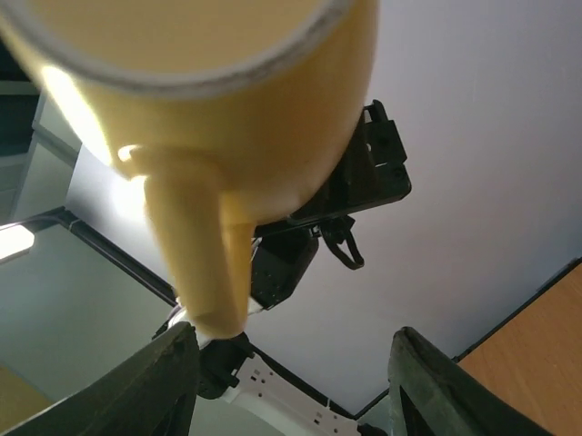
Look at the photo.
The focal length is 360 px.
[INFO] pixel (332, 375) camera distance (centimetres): 87.2
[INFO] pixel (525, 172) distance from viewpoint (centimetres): 60.2
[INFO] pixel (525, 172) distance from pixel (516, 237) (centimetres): 12.1
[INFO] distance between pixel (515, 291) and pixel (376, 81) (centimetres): 47.2
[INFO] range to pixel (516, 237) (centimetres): 64.0
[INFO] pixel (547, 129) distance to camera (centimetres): 57.2
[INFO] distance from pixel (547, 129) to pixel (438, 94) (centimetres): 18.1
